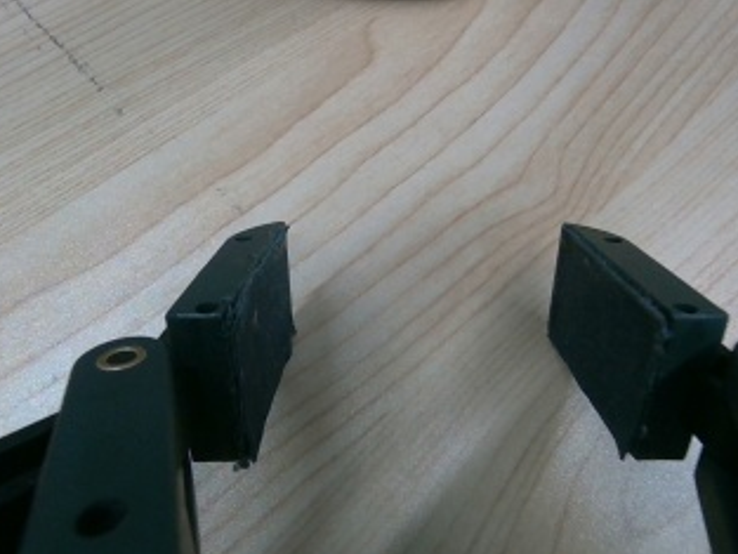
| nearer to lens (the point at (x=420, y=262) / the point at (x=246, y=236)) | the point at (x=246, y=236) |
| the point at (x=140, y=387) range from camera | 64 millimetres |
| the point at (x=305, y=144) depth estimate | 130 millimetres |
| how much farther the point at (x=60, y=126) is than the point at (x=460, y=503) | 41 millimetres |
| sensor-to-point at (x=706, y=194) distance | 122 millimetres |
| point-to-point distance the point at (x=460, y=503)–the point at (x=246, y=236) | 62 millimetres |
